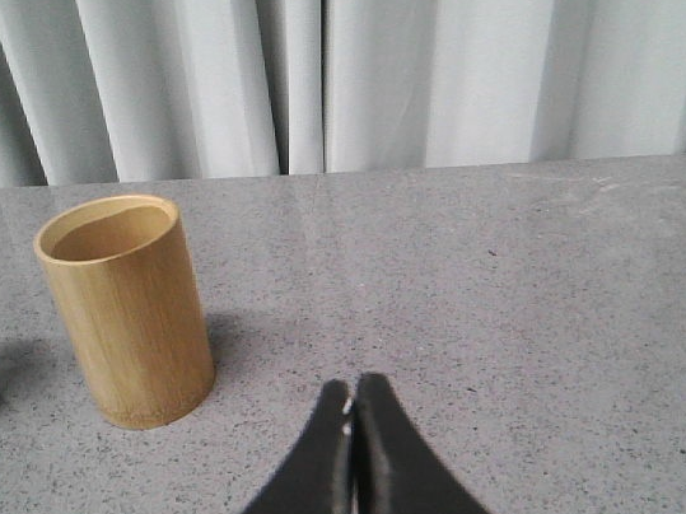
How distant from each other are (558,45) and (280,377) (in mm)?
461

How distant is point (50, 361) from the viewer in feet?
1.536

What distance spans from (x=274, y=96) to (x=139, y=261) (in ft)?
1.322

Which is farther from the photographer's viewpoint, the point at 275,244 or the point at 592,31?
the point at 592,31

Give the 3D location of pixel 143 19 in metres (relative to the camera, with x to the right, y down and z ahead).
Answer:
(-0.211, -0.251, 0.670)

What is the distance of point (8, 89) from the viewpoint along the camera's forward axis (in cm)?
71.7

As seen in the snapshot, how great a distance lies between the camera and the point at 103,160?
762mm

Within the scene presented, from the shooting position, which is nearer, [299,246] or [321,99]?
[299,246]

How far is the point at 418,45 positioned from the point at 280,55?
148mm

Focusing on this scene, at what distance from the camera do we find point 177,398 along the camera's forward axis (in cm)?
40.2

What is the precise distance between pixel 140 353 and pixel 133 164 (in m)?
0.410

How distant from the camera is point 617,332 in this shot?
1.496ft

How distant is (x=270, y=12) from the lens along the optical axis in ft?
2.156

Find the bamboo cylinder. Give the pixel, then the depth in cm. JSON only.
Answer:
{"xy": [126, 305], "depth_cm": 35.2}

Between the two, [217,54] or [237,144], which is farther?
[237,144]

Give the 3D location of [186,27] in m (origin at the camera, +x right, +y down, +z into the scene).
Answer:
(-0.163, -0.240, 0.659)

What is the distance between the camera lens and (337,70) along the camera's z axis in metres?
0.661

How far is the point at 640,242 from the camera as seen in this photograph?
55.6 cm
